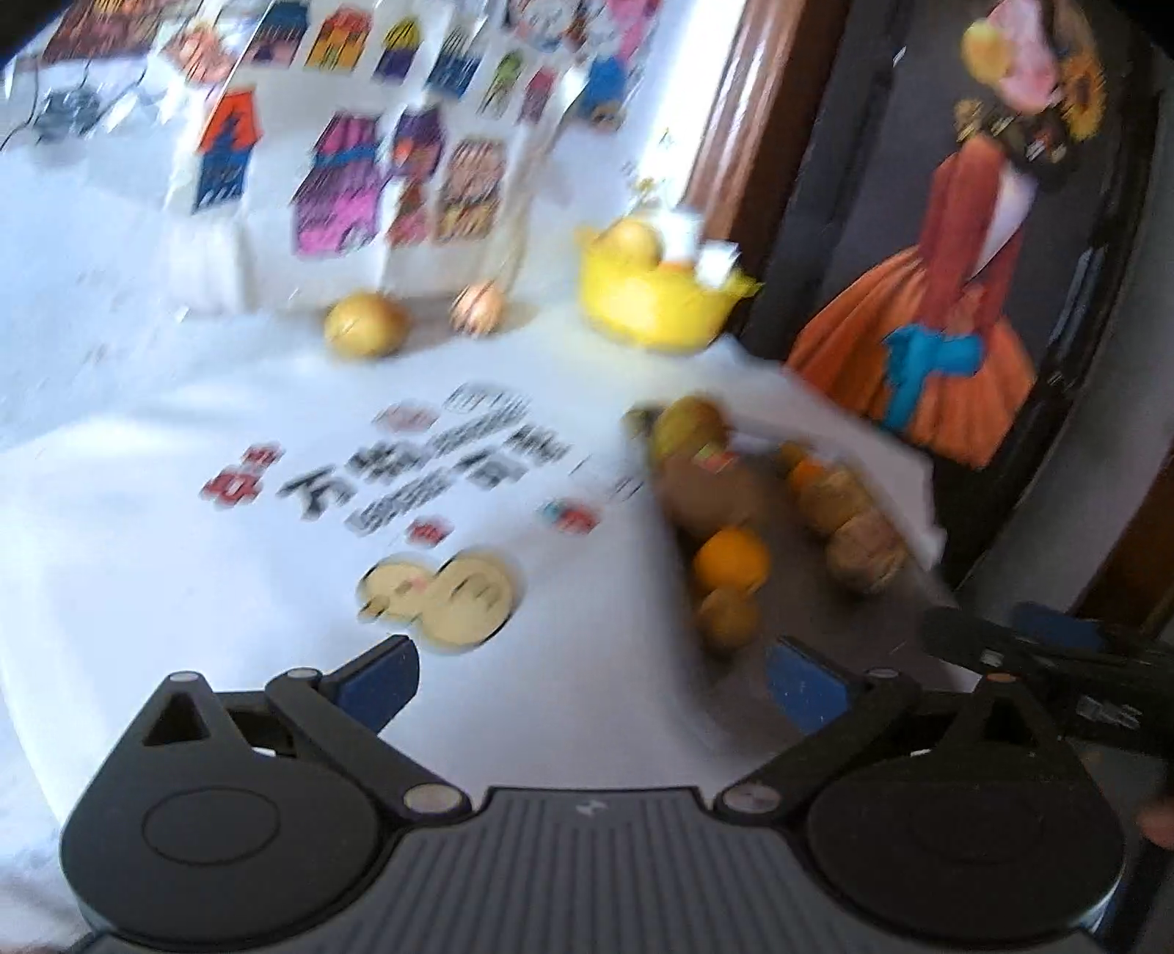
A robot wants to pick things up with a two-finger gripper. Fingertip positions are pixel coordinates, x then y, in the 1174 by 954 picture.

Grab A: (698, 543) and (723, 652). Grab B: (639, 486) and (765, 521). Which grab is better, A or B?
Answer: B

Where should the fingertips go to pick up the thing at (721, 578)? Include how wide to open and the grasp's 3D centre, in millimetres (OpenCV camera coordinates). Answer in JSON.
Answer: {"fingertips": [[641, 580], [773, 606]], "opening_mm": 71, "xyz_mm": [57, 42, 256]}

